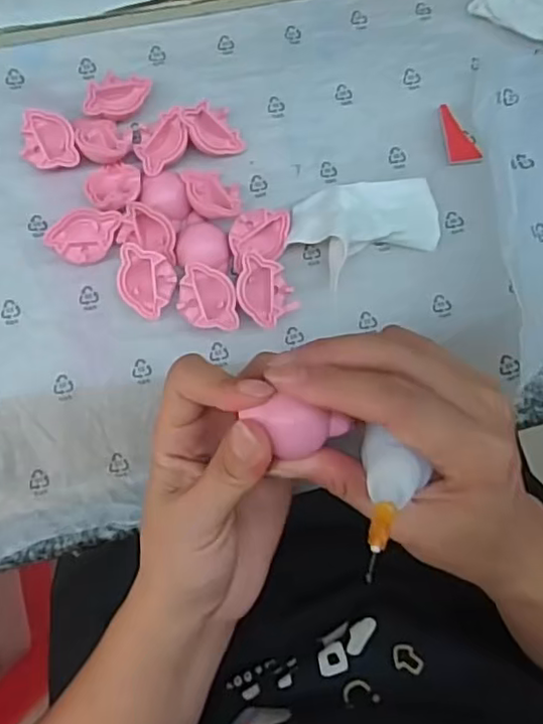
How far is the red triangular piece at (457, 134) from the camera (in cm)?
33.9
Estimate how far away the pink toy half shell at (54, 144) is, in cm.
32.9
